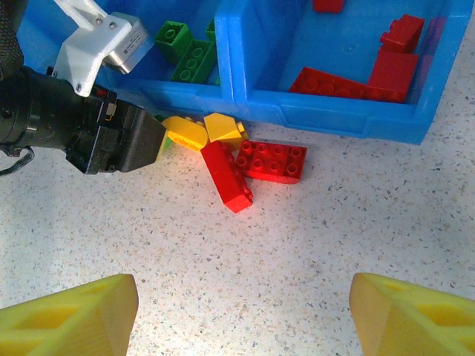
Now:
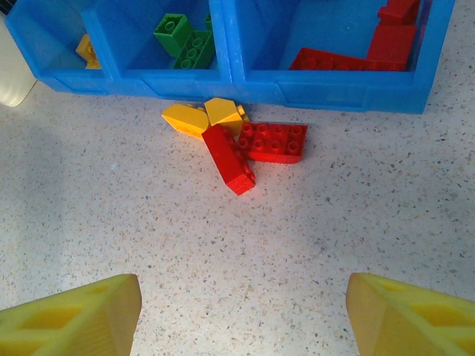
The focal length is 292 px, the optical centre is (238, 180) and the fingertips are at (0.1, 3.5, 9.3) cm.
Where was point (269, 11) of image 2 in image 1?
[272, 27]
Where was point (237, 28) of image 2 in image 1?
[242, 48]
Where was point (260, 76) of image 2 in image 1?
[262, 97]
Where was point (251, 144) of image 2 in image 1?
[250, 163]
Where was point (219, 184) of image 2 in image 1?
[215, 200]
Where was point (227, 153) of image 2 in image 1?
[226, 171]
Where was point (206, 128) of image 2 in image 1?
[205, 144]
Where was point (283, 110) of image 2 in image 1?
[282, 129]
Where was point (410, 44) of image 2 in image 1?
[412, 73]
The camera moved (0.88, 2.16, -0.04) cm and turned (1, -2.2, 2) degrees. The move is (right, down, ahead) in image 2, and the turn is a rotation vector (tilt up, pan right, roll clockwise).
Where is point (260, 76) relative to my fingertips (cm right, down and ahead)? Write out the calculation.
Same point in image 1: (262, 97)
Lens distortion: small
Corrected for the turn = (262, 97) rotated by (-1, 2.2, -2) degrees = (270, 101)
Disparity in y = 101 - 76 = 25 px
Pixels from centre = 101 - 180 = -79 px
Depth = (focal length * move down - pixels from centre * move ahead) / disparity = (292 * 2.16 - (-79) * (-0.04)) / 25 = (630.72 - 3.16) / 25 = 627.56 / 25 = 25.1 cm
Right of the camera = (x - centre x) * depth / focal length = (260 - 238) * 25.1 / 292 = 1.9 cm
Down from the camera = (y - centre y) * depth / focal length = (76 - 180) * 25.1 / 292 = -8.9 cm
Offset = (right, down, depth) - fingertips = (1.9, -8.9, 25.1) - (0.1, 3.5, 9.3) = (1.8, -12.4, 15.8) cm
Between the fingers? no
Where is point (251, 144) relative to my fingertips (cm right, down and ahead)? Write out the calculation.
Same point in image 1: (250, 163)
Lens distortion: small
Corrected for the turn = (250, 163) rotated by (-1, 2.2, -2) degrees = (261, 167)
Disparity in y = 167 - 144 = 23 px
Pixels from centre = 167 - 180 = -13 px
Depth = (focal length * move down - pixels from centre * move ahead) / disparity = (292 * 2.16 - (-13) * (-0.04)) / 23 = (630.72 - 0.52) / 23 = 630.2 / 23 = 27.4 cm
Right of the camera = (x - centre x) * depth / focal length = (251 - 238) * 27.4 / 292 = 1.2 cm
Down from the camera = (y - centre y) * depth / focal length = (144 - 180) * 27.4 / 292 = -3.4 cm
Offset = (right, down, depth) - fingertips = (1.2, -3.4, 27.4) - (0.1, 3.5, 9.3) = (1.1, -6.9, 18.1) cm
Between the fingers? no
